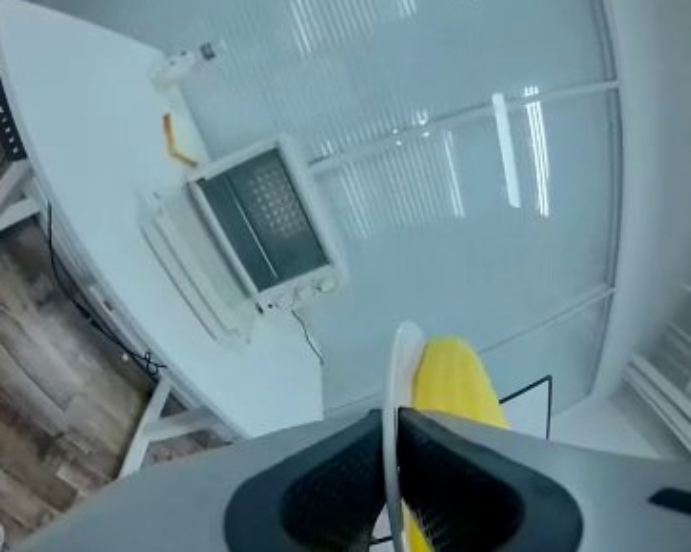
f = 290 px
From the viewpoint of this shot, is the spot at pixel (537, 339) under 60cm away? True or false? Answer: False
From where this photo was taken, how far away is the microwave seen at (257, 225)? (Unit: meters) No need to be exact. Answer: Roughly 0.73m
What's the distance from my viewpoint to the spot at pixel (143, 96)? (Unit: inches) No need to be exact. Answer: Roughly 21in
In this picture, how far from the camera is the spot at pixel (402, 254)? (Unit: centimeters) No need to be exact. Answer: Roughly 105cm
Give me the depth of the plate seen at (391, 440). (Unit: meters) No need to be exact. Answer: Roughly 0.10m
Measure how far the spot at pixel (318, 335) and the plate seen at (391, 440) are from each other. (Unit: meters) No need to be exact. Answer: Roughly 1.11m
